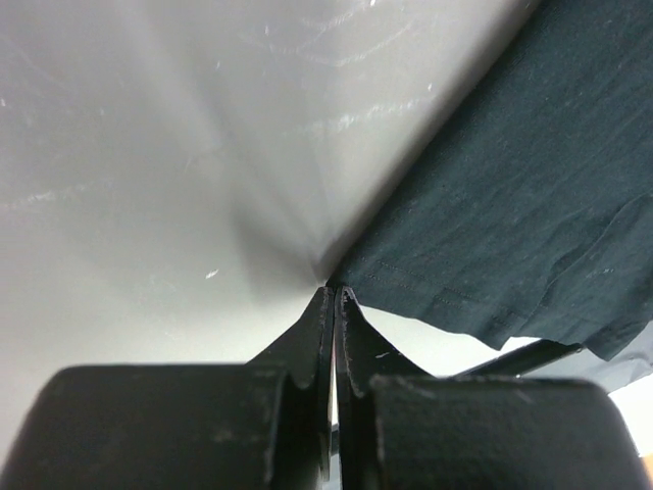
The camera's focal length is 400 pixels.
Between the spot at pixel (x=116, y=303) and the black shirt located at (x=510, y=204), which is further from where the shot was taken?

The black shirt located at (x=510, y=204)

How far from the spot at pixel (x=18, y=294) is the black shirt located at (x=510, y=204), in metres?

0.168 m

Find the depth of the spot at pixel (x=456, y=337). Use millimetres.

219 mm

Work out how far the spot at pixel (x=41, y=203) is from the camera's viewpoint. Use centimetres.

9.9 cm

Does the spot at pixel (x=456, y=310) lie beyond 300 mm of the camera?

No

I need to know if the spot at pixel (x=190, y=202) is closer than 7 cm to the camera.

No

